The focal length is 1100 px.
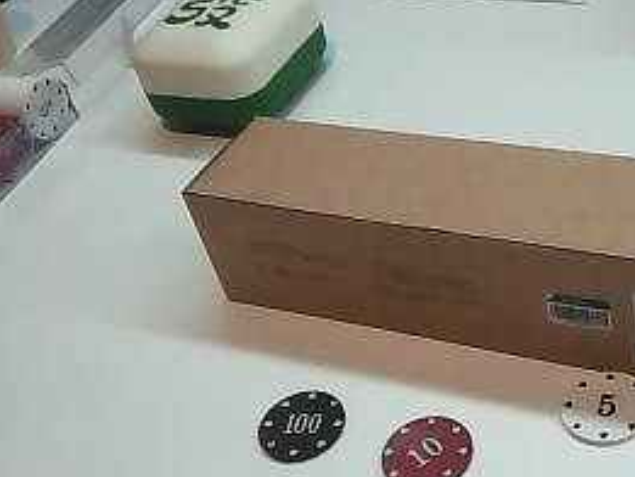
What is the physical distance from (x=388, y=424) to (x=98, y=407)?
0.472 ft

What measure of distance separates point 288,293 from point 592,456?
0.577 ft

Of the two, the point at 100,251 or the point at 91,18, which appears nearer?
the point at 100,251

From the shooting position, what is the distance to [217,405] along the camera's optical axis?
51.0cm

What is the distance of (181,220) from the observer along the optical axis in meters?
0.63

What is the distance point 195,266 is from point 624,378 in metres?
0.24

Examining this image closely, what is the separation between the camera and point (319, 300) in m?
0.53

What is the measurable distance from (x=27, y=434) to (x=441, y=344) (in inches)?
7.67

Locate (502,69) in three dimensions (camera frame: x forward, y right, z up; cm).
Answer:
(66.6, 11.1, 10.2)

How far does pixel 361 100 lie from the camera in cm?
67.8

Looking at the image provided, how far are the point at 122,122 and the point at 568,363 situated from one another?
0.37 metres

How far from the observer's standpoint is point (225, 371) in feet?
1.73

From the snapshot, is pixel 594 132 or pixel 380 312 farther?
pixel 594 132

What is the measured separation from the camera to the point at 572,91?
62.8 centimetres

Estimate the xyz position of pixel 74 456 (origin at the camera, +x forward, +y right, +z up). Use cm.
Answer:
(51.2, -10.8, -9.8)

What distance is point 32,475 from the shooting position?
0.51m

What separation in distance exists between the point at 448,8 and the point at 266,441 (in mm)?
368

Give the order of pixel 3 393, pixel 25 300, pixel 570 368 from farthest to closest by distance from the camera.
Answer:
pixel 25 300 > pixel 3 393 > pixel 570 368

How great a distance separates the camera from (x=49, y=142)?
73.0 cm

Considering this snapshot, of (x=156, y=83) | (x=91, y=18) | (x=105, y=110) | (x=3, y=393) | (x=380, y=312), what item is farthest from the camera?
(x=91, y=18)

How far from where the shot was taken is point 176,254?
23.96 inches

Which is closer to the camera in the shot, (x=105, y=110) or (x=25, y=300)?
(x=25, y=300)

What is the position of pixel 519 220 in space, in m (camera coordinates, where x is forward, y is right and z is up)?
(0.448, 0.082, 0.008)
